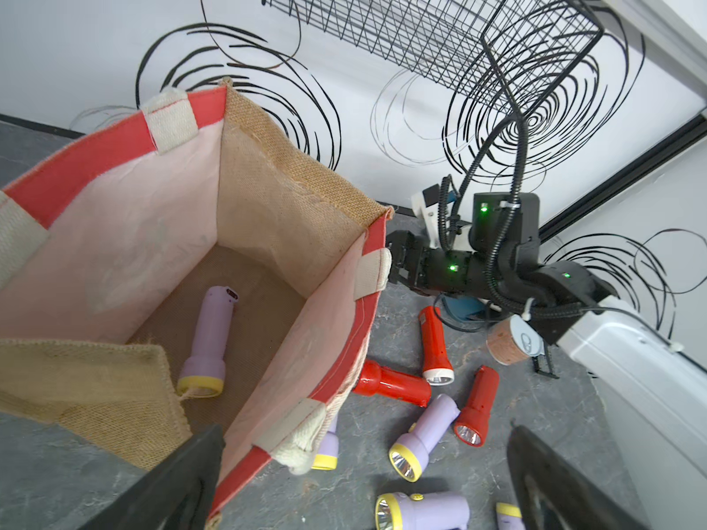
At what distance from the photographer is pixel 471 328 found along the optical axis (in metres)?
0.561

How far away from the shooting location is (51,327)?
22.7 cm

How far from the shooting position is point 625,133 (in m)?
0.561

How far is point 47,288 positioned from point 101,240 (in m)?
0.050

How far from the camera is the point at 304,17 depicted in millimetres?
388

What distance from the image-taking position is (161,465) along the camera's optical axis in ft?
0.245

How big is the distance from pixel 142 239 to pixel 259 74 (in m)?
0.288

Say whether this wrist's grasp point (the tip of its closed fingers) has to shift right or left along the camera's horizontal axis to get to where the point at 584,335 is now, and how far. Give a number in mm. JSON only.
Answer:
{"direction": "right", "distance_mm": 211}

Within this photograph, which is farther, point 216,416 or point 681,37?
point 681,37

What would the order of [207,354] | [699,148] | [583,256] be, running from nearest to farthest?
[207,354], [699,148], [583,256]

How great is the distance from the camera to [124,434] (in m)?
0.297

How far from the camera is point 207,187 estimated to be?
0.328m

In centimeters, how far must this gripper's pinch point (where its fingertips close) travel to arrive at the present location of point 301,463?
8.5

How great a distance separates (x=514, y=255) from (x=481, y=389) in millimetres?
251

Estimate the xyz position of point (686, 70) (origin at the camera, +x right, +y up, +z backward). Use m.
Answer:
(0.544, 0.298, -0.464)

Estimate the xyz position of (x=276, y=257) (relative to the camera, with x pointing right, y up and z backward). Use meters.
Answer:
(-0.100, 0.009, -0.392)

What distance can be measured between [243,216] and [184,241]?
7.2 centimetres

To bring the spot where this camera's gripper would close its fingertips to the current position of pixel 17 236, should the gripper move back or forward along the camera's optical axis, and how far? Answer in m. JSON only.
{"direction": "forward", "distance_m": 0.075}

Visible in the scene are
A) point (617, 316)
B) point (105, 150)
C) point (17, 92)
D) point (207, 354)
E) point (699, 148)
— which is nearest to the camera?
point (105, 150)

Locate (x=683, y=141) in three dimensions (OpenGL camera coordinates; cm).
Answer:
(64.4, 22.6, -55.3)

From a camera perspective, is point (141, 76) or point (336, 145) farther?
point (336, 145)

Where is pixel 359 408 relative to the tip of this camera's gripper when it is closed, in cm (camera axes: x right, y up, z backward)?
(0.5, -13.7, -31.9)

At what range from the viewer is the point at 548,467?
71 millimetres

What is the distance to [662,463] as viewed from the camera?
0.547 m

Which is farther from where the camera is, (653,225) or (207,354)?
(653,225)

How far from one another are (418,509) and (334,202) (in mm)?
349

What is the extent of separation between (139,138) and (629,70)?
0.682m
